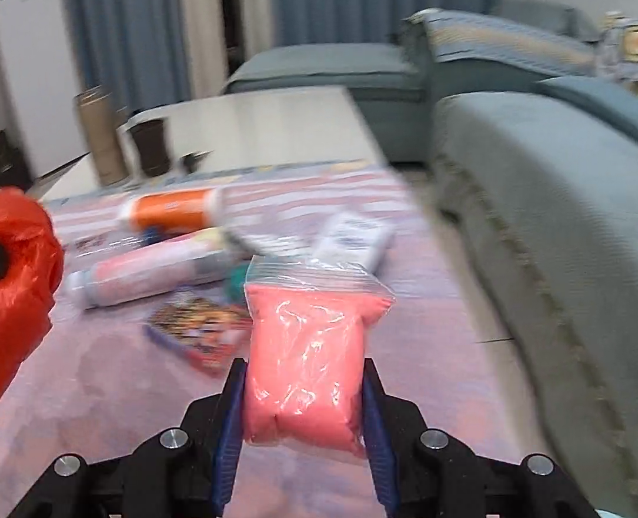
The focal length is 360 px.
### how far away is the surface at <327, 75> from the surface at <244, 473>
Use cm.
123 centimeters or so.

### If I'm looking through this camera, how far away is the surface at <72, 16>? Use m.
It's 1.60 meters away.

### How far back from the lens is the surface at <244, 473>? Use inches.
Maybe 8 inches.

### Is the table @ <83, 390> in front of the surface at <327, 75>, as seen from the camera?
Yes

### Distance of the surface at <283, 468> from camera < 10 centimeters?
No

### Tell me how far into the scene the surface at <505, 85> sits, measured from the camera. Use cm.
It's about 95 centimeters away.

